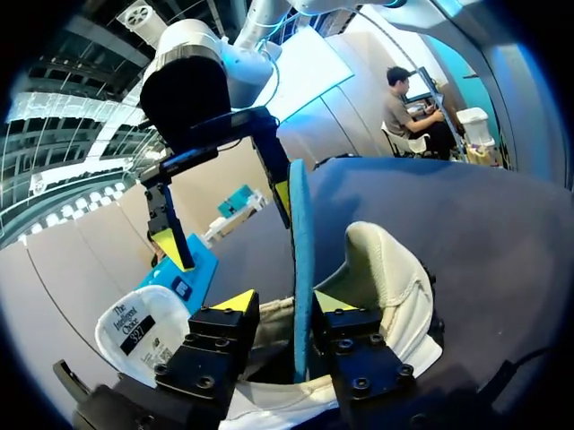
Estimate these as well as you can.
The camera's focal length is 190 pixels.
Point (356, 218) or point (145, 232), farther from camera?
point (145, 232)
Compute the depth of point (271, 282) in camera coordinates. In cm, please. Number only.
33.3
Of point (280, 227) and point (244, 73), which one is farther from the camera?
point (280, 227)
